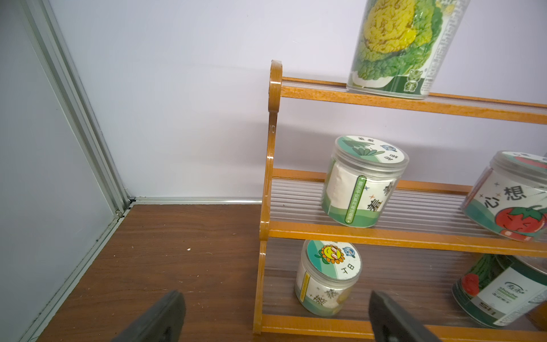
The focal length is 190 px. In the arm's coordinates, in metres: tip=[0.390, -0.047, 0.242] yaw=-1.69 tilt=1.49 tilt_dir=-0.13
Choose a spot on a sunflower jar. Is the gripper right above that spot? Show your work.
Sunflower jar: pixel (329, 281)
Spot straight below the gripper: below the image
Error right in the image ≈ 0.082 m
Error up in the image ≈ 0.097 m
Image right, in the arm's axes = (cos(yaw), sin(yaw)) = (cos(-1.69), sin(-1.69)) = (-0.119, -0.993)
Image up, in the arm's axes = (-sin(yaw), cos(yaw)) = (0.993, -0.119)
Move = error right · image right + error up · image up = 0.082 · (-0.119, -0.993) + 0.097 · (0.993, -0.119) = (0.087, -0.093) m
Target = tip + move = (0.390, -0.047) + (0.087, -0.093) = (0.477, -0.140) m
Distance to move = √(0.087² + (-0.093)²) = 0.127 m
Lined up (within 0.02 m)? 0.127 ≥ 0.02, so no
